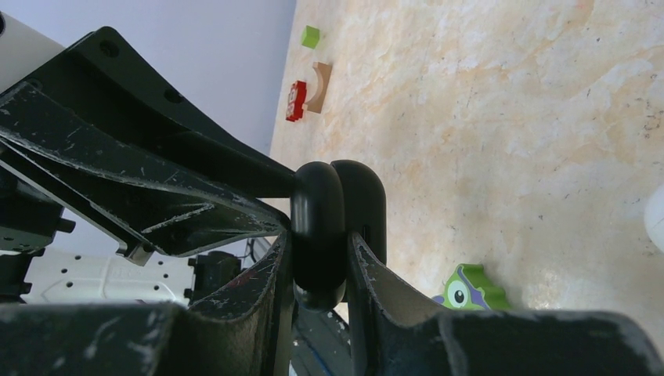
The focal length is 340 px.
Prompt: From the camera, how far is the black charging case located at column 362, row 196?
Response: It's about 0.152 meters away.

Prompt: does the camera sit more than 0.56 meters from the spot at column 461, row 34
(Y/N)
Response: N

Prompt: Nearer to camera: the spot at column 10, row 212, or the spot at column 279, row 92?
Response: The closer one is the spot at column 10, row 212.

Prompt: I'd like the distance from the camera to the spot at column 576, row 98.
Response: Maybe 0.188 meters.

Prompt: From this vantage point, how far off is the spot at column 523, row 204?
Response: It's about 0.209 meters away.

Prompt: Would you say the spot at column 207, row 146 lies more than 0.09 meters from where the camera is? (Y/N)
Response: Y

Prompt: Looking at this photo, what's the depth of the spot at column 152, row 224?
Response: Estimated at 0.170 meters.

